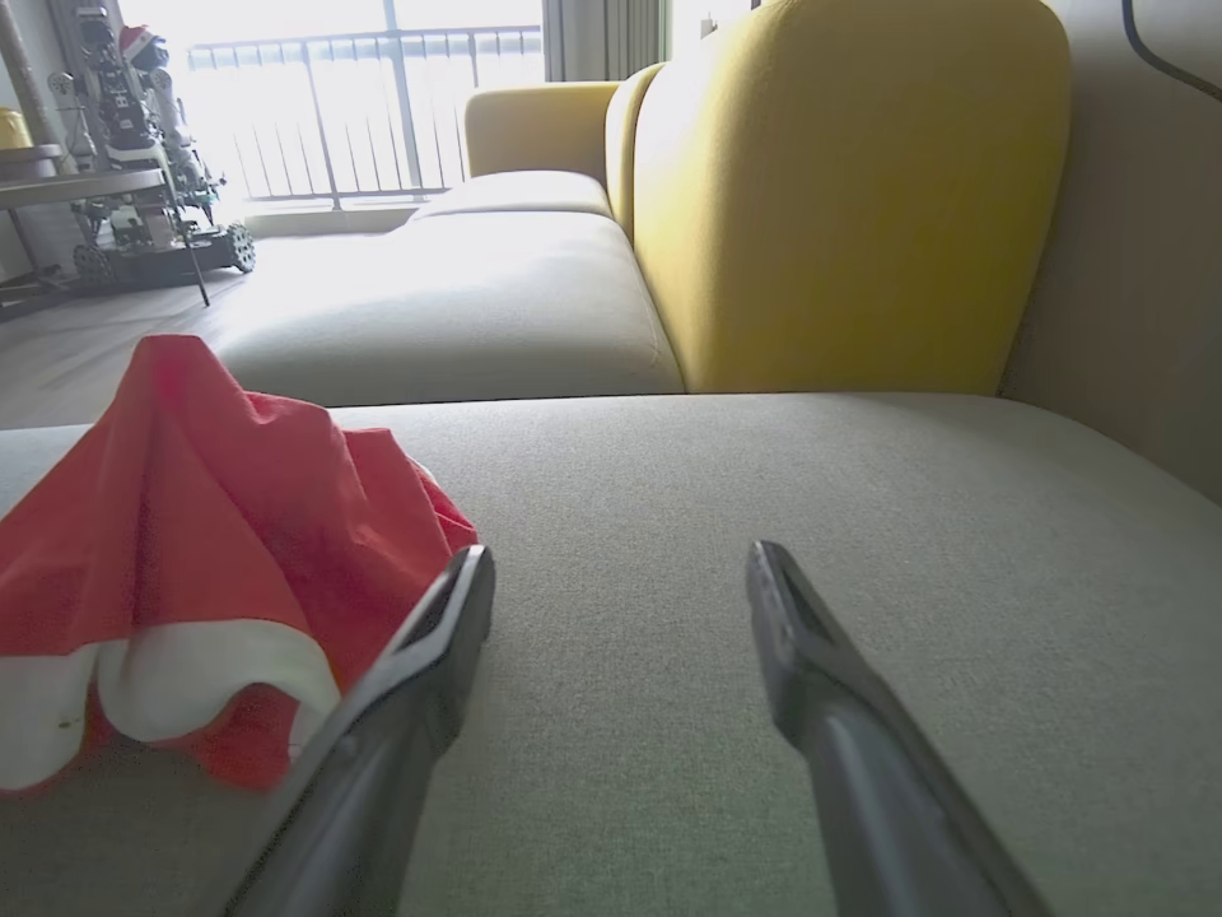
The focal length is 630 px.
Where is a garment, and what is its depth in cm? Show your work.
Location: (164, 562)
Opposite edges: (18, 790), (328, 413)
Apparent span = √((328 − 18)² + (790 − 413)²) = 488 px
Real span ≈ 14.6 cm
Depth = focal length × real span ÷ apparent span = 630 × 14.6 ÷ 488 = 18.8 cm
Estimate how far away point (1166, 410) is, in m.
0.47
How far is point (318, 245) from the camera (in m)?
3.29
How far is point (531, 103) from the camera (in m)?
2.52
